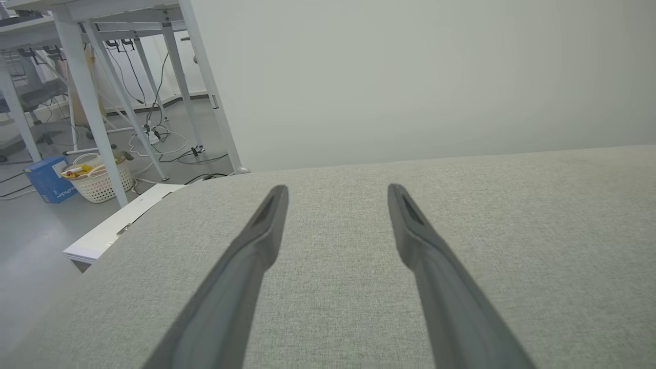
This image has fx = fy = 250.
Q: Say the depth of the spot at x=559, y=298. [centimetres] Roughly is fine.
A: 20 centimetres
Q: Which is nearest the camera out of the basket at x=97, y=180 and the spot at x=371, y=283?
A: the spot at x=371, y=283
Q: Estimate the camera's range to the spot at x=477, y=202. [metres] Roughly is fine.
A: 0.31 metres
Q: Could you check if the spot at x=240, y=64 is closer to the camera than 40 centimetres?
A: no
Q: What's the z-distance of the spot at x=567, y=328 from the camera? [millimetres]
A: 176 millimetres
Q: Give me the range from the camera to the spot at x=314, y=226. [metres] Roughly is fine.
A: 0.30 metres
